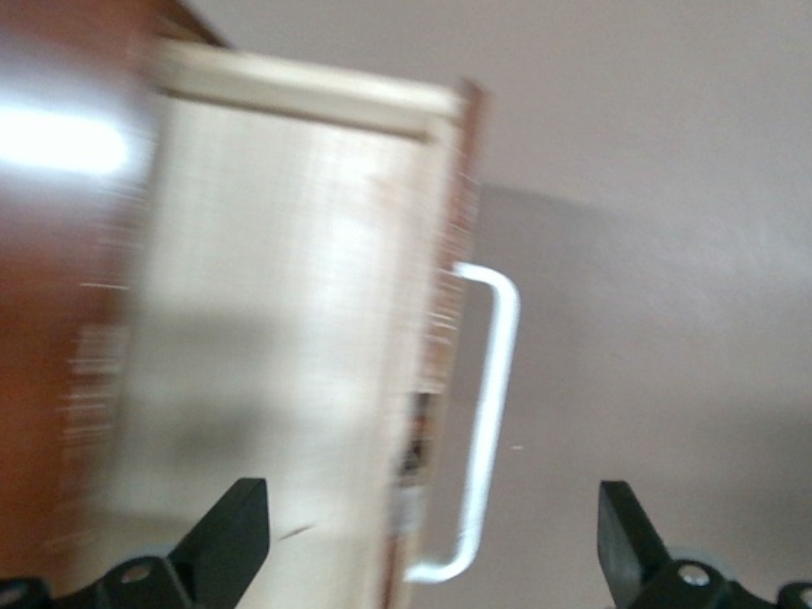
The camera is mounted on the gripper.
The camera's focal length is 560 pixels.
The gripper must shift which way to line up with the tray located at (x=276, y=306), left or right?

left

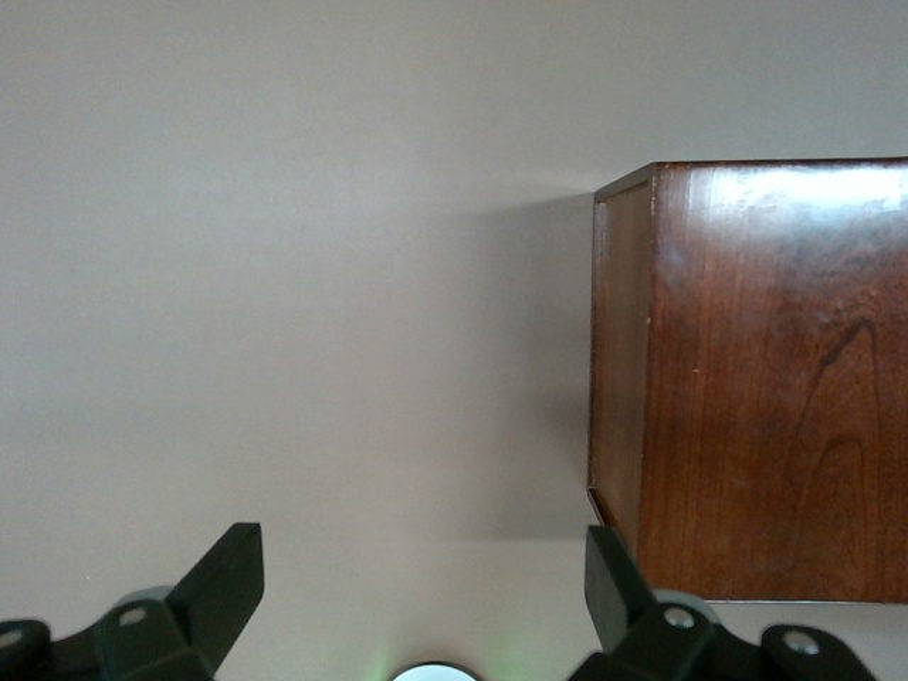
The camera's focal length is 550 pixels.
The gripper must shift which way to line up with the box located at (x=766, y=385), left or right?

right

